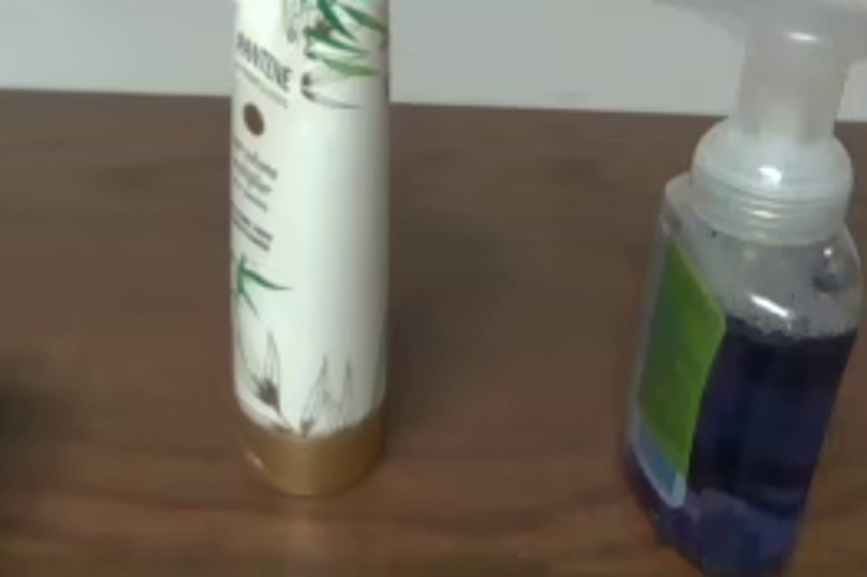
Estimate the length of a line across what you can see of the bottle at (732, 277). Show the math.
True size ~ 5.9 cm
Opposite edges: (649, 272), (863, 287)
Apparent size = sqrt((863 - 649)**2 + (287 - 272)**2) = 215 px
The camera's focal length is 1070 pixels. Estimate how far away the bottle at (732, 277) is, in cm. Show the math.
Distance = focal length * true size / apparent size = 1070 * 5.9 / 215 = 29.4 cm
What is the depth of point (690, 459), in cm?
30.8
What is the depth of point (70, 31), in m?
0.599
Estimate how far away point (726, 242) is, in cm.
28.4
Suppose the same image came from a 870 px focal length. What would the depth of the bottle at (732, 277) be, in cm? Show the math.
Distance = focal length * true size / apparent size = 870 * 5.9 / 215 = 23.9 cm
